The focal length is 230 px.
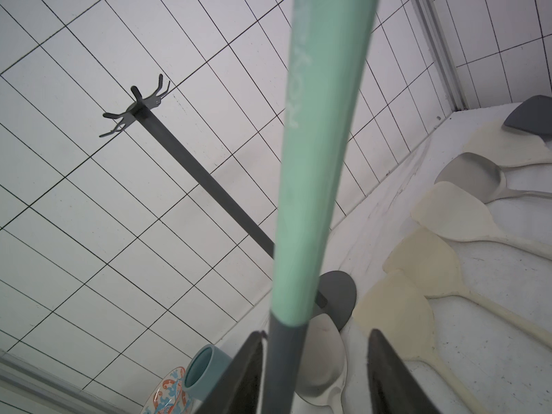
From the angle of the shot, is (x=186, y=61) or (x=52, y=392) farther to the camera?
(x=52, y=392)

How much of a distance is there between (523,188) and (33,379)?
3.116 ft

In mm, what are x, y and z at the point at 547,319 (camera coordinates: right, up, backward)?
(266, -103, -192)

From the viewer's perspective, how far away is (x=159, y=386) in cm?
51.4

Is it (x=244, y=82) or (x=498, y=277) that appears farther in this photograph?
(x=244, y=82)

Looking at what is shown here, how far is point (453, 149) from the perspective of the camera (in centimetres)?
44.9

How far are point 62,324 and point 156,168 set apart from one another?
358 millimetres

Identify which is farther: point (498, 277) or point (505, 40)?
point (505, 40)

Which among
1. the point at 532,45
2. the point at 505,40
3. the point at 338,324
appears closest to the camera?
the point at 338,324

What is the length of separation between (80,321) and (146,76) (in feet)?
1.617

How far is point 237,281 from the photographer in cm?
60.9

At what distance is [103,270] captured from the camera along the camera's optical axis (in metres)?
0.541

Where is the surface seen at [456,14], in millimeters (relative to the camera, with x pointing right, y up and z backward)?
(419, 420, -490)

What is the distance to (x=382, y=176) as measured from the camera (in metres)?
0.571

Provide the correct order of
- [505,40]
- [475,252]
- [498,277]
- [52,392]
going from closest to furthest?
[498,277]
[475,252]
[505,40]
[52,392]

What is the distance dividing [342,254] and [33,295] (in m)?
0.615

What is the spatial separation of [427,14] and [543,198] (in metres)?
0.504

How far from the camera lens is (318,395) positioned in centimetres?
30.4

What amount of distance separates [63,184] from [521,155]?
2.637 feet

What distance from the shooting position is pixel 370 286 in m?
0.364

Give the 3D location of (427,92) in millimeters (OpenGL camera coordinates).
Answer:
(421, 296, -595)

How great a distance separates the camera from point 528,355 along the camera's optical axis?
0.614ft

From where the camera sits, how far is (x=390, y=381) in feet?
0.202
